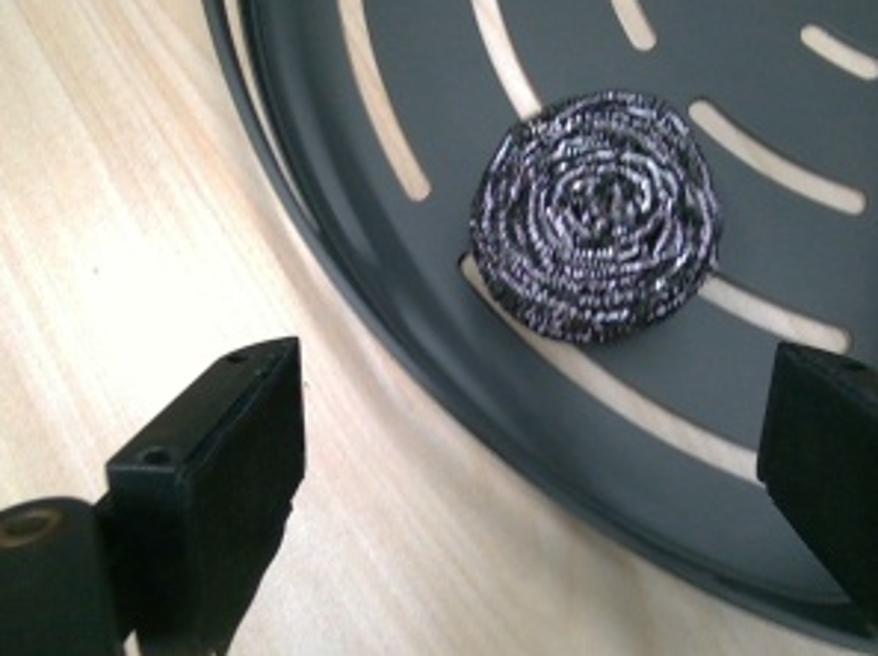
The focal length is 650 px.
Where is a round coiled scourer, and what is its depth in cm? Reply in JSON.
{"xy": [592, 214], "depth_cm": 14.4}
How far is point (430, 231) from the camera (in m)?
0.186
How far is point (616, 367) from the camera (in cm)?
17.9
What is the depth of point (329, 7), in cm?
19.6
